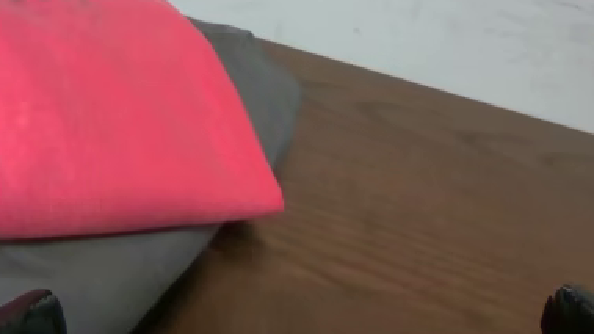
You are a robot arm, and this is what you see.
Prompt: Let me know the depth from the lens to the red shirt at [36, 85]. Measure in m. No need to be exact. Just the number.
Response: 0.20

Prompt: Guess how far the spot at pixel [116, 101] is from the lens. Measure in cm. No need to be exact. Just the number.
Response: 22

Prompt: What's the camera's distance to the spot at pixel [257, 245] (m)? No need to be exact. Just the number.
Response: 0.33

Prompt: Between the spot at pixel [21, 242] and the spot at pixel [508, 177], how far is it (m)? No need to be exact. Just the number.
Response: 0.42

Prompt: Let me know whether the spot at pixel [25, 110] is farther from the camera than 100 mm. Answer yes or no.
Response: yes

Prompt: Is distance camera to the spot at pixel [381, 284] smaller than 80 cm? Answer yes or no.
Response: yes

